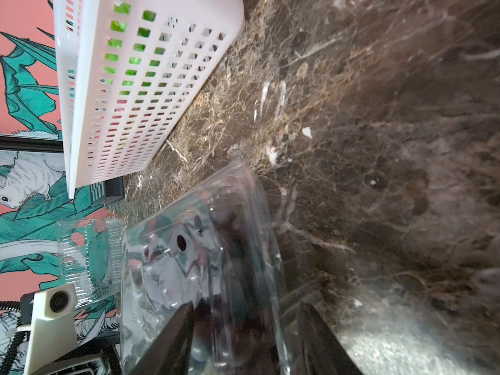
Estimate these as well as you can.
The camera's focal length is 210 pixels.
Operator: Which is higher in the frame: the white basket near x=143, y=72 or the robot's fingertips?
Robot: The white basket near x=143, y=72.
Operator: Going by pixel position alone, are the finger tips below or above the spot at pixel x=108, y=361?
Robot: Above.
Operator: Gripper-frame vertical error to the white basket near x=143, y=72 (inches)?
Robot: 3.7 in up.
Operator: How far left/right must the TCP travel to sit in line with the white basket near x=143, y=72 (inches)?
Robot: 2.9 in left.
